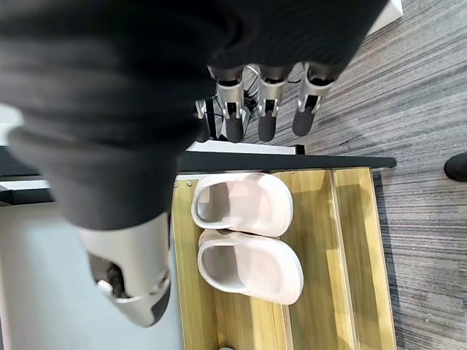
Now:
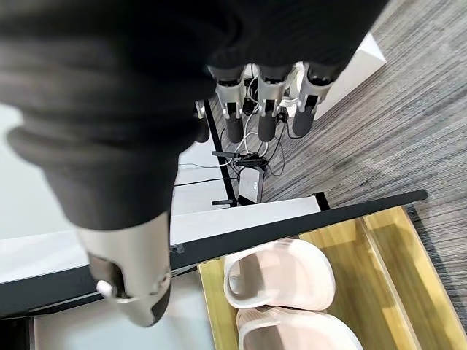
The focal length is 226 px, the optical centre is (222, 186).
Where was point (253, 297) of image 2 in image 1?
[217, 221]
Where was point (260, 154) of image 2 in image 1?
[251, 96]
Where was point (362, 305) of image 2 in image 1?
[310, 244]
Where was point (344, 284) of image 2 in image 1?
[301, 227]
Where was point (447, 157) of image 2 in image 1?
[425, 131]
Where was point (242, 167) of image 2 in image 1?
hidden
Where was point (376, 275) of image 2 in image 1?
[329, 222]
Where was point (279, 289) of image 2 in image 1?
[242, 217]
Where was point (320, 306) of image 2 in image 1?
[275, 233]
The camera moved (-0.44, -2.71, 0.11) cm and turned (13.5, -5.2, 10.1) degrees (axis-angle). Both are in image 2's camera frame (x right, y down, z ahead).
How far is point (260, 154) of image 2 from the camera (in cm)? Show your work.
Same point in image 1: (251, 96)
Lens distortion: small
With the camera's turn undone = (251, 96) rotated by (-13.5, 5.2, -10.1) degrees = (259, 147)
Parallax in y = 147 − 154 = -7 px, too small to triangulate
Depth by eye ≈ 98.3 cm
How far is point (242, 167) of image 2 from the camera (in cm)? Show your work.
Same point in image 1: hidden, so can't triangulate
Depth by eye ≈ 103.6 cm
